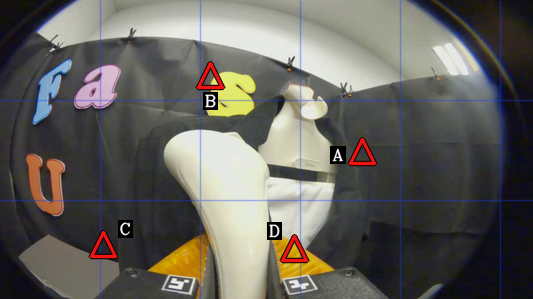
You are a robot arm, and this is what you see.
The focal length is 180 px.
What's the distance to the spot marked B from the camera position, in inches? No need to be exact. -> 25 inches
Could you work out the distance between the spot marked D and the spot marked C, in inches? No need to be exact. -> 27 inches
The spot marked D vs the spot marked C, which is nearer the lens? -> The spot marked D
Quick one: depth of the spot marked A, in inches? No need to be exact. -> 31 inches
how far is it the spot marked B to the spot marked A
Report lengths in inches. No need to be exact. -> 30 inches
